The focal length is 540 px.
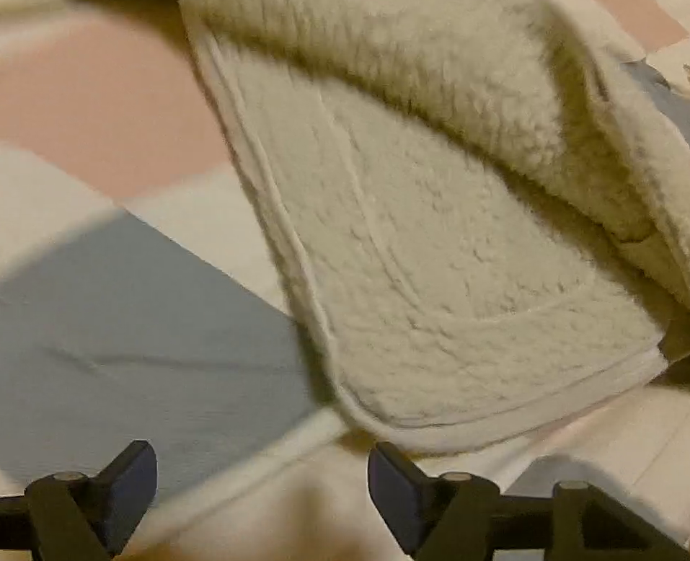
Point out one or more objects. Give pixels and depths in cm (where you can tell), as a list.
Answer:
- checkered bedspread [22, 101]: 21.2 cm
- cream fleece garment [455, 166]

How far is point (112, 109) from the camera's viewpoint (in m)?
0.226

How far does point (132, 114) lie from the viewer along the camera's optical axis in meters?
0.228

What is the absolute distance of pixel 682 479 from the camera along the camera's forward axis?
25.4cm

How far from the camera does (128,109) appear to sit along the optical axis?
22.9cm

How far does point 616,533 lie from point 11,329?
0.208 meters

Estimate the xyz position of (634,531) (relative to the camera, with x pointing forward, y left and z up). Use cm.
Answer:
(7.7, -5.2, -4.1)

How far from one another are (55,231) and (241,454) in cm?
11.8

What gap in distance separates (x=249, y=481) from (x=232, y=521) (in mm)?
17

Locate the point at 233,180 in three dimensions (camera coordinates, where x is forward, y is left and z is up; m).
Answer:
(0.231, 0.048, 0.044)

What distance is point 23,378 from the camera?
17.8 centimetres

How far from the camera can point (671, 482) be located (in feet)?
0.820

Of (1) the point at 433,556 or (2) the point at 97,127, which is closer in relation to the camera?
(1) the point at 433,556

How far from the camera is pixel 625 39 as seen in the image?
44.6cm

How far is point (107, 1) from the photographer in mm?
246

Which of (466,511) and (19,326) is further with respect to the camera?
(19,326)

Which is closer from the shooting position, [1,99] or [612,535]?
[612,535]
